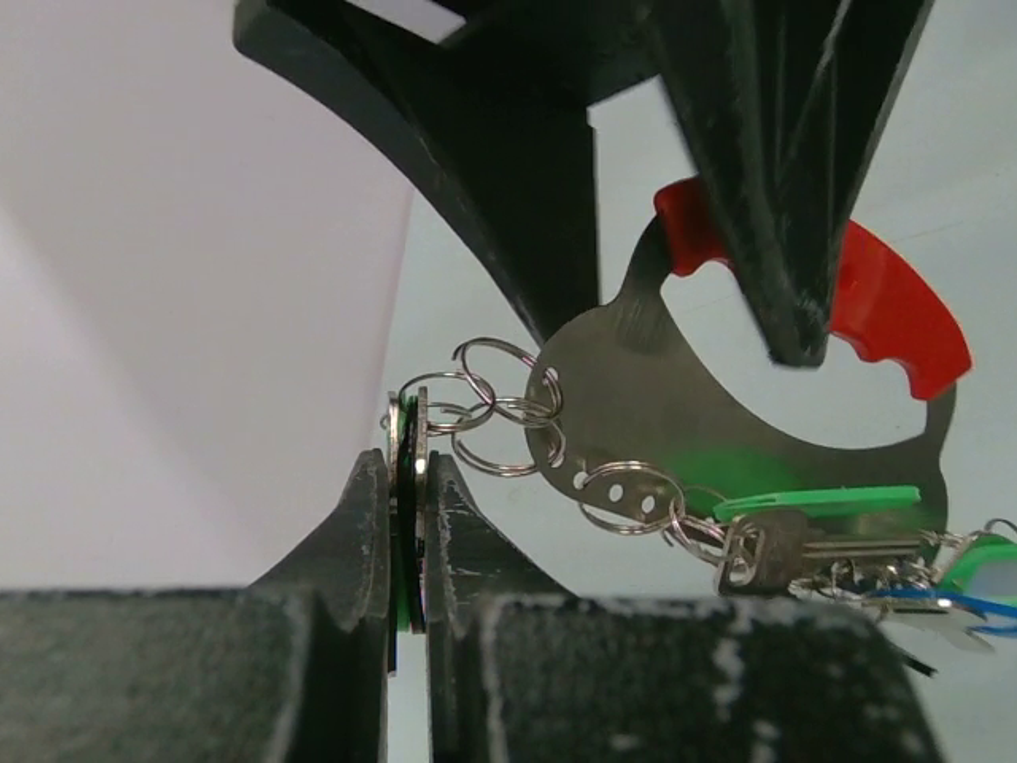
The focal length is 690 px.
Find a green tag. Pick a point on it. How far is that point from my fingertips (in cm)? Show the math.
Where the fingertips would meet: at (413, 470), depth ~ 14.9 cm
Green tag: at (844, 501), depth ~ 15.2 cm
Forward = object depth - fingertip depth = 15.2 - 14.9 = 0.3 cm
Right of the fingertips ~ 9.7 cm
Down from the fingertips ~ 0.8 cm
Straight-line distance = sqrt(forward**2 + right**2 + down**2) = sqrt(0.3**2 + 9.7**2 + 0.8**2) = 9.7 cm
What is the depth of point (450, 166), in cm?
16.1
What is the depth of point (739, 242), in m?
0.128
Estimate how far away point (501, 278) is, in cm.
17.0
